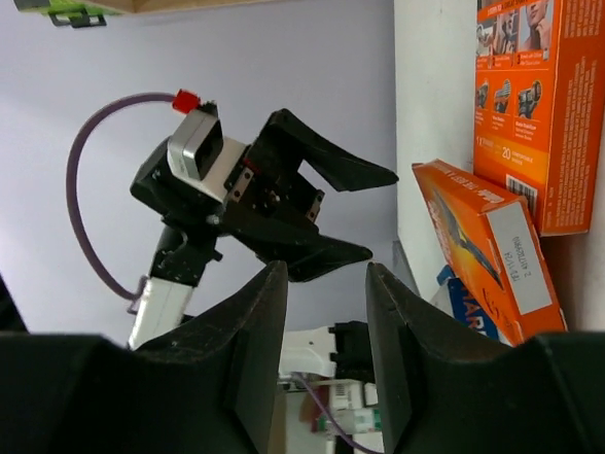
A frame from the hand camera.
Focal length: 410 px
1. Which way should the end effector shift to line up with the orange pack near x=545, y=15, left or right?
right
2. How much farther forward along the gripper's pointing direction is the orange pack near x=545, y=15 than the fingertips in centimeters? A rough figure will do. Just the number.
10
